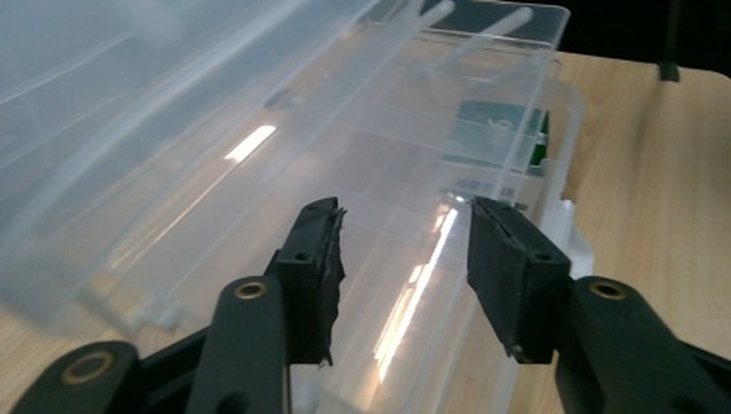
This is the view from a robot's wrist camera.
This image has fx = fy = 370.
Q1. Which one's nearer, point (242,223) or point (537,375)?
A1. Point (537,375).

Q2. Which would the camera see as farther away: point (393,190) or point (178,366)?
A2. Point (393,190).

Q3. Point (607,49) is further than point (352,228) by how much?
A3. 10.6 inches.

Q4. Taking depth into account, what's the distance between point (393,190) and point (242,223)?
A4. 6.2 inches.

Q5. So how far is point (537,375) from point (607,49)?
A5. 24.0 inches.

Q6. distance from camera to point (587,171)?
A6. 14.7 inches.

Q7. Distance between point (587,171) and point (352,228) please
A7. 9.5 inches.

